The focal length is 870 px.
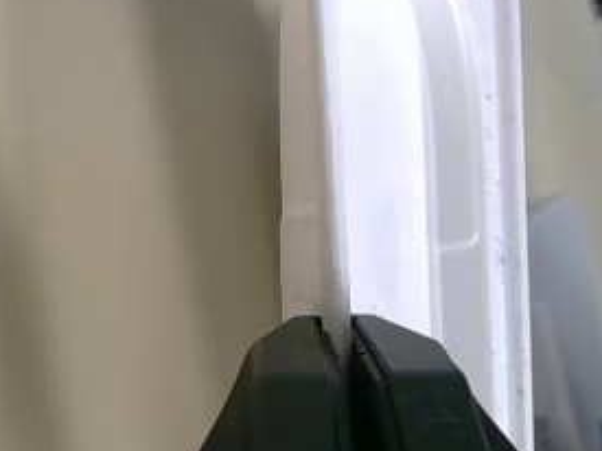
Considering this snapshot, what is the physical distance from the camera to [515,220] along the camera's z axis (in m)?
0.20

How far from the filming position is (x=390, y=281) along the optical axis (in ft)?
0.53

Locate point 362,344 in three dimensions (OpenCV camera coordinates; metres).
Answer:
(0.006, 0.012, 0.088)

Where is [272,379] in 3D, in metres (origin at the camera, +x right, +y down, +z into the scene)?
(-0.003, 0.014, 0.076)

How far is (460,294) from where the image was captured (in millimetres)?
185

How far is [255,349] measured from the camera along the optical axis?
86 millimetres

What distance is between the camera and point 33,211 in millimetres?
147

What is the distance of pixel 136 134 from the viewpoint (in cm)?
17.7

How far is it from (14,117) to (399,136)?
0.236 ft

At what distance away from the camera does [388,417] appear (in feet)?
0.24

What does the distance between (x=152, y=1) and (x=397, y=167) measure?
0.223 feet

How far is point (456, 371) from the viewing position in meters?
0.08

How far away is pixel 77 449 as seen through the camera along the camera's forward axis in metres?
0.14

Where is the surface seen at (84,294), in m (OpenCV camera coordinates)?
(-0.039, 0.012, 0.153)
